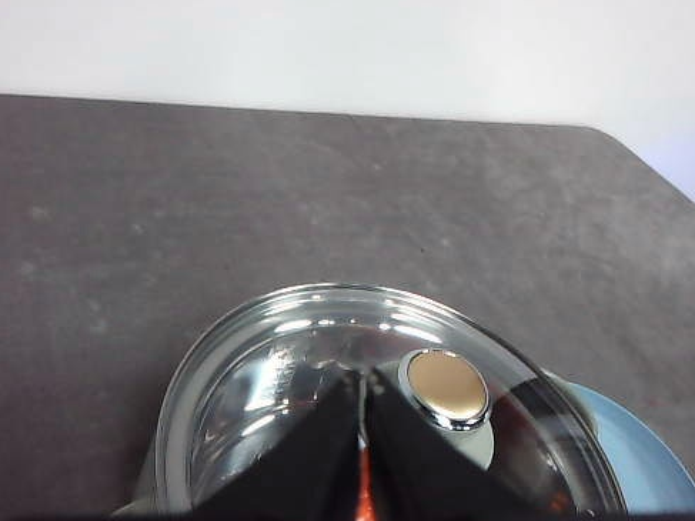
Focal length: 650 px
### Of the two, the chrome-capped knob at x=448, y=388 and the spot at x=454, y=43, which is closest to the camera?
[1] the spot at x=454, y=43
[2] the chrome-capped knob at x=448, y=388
2

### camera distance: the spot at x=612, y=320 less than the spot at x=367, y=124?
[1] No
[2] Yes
2

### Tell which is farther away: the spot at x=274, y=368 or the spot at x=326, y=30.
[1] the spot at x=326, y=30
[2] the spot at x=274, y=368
1

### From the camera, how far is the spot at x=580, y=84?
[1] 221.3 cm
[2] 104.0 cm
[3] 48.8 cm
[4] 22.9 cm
2

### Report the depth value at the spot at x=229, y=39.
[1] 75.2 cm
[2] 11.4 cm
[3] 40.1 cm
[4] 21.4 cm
1

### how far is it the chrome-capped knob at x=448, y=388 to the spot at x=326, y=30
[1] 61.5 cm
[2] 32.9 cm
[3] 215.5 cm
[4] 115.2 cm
1

